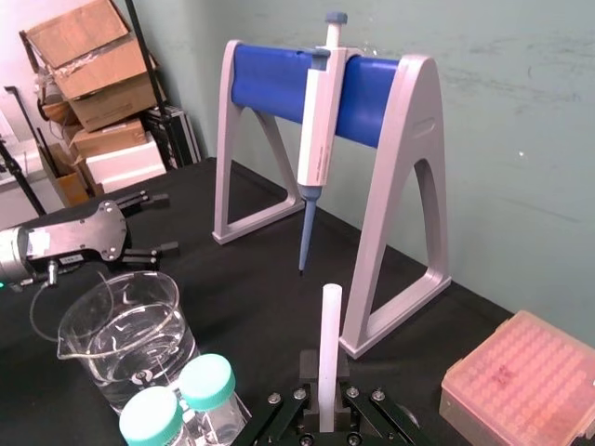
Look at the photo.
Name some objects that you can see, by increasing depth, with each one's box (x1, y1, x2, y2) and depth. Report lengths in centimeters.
1. bottle with teal cap: [119, 387, 195, 446], 21.0 cm
2. bottle with teal cap: [178, 354, 245, 446], 22.6 cm
3. blue and gray pipette stand: [213, 17, 451, 358], 27.5 cm
4. pink pipette tip box: [440, 311, 595, 446], 27.8 cm
5. white pipette: [298, 12, 349, 274], 30.0 cm
6. glass beaker: [58, 271, 198, 413], 32.1 cm
7. brown cardboard box: [26, 0, 128, 68], 144.8 cm
8. brown cardboard box: [53, 34, 146, 99], 151.7 cm
9. brown cardboard box: [72, 119, 147, 158], 157.9 cm
10. brown cardboard box: [69, 72, 156, 132], 160.3 cm
11. brown cardboard box: [57, 173, 89, 206], 200.1 cm

